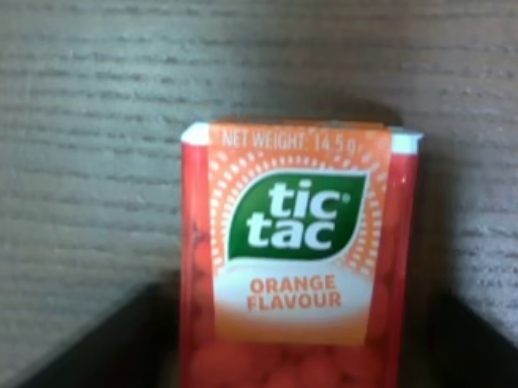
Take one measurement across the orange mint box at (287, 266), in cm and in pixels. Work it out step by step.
True size ≈ 3.6 cm
Edges: (182, 266), (405, 268)
Size in the image = √((405 − 182)² + (268 − 266)²) = 223 px
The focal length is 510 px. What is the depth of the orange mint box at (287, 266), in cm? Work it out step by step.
Distance = focal length × true size / size in the image = 510 × 3.6 / 223 = 8.2 cm
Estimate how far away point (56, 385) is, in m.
0.062
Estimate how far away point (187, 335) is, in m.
0.082
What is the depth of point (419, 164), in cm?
9.8
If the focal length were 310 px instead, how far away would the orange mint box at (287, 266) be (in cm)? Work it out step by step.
Distance = focal length × true size / size in the image = 310 × 3.6 / 223 = 5.0 cm
